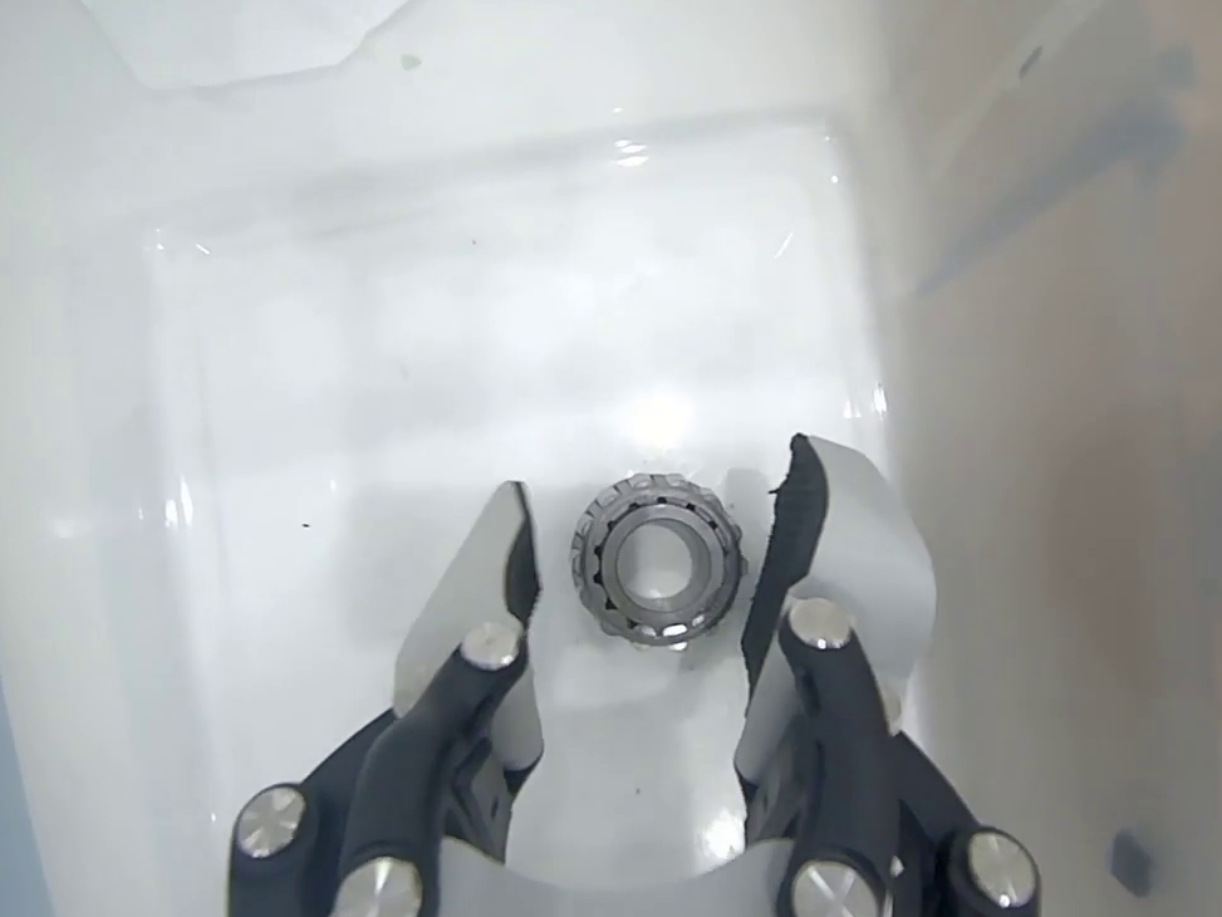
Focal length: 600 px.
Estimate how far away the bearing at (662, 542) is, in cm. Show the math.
Actual span ≈ 3.5 cm
Edge pixels: (630, 640), (684, 478)
Apparent span = √((684 - 630)² + (640 - 478)²) = 171 px
Distance = focal length × actual span / apparent span = 600 × 3.5 / 171 = 12.3 cm
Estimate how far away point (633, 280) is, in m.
0.137
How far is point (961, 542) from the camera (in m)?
0.123
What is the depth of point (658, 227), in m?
0.137
